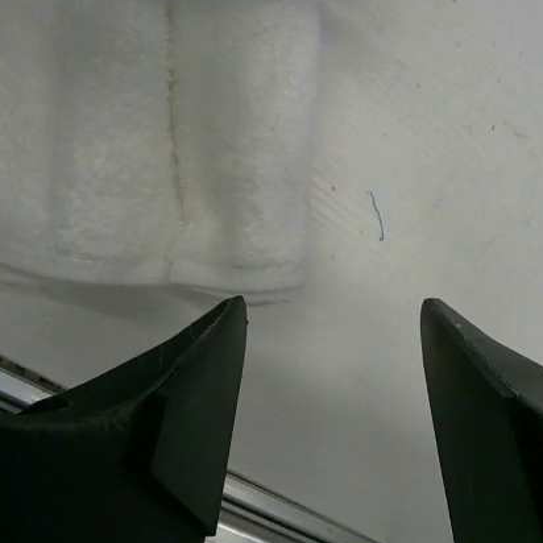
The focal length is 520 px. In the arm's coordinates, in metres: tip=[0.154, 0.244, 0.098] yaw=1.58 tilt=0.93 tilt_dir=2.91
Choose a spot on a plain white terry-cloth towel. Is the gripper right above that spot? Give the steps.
Plain white terry-cloth towel: pixel (111, 77)
Spot straight below the gripper: (278, 293)
Error right in the image ≈ -0.066 m
Error up in the image ≈ 0.082 m
Image right, in the arm's axes = (cos(yaw), sin(yaw)) = (cos(1.58), sin(1.58)) = (-0.009, 1.000)
Image up, in the arm's axes = (-sin(yaw), cos(yaw)) = (-1.000, -0.009)
Move = error right * image right + error up * image up = -0.066 * (-0.009, 1.000) + 0.082 * (-1.000, -0.009) = (-0.081, -0.067) m
Goal = tip + move = (0.154, 0.244) + (-0.081, -0.067) = (0.073, 0.177) m
Length of the move = sqrt((-0.081)^2 + (-0.067)^2) = 0.105 m
Lined up (within 0.02 m)? 0.105 >= 0.02, so no
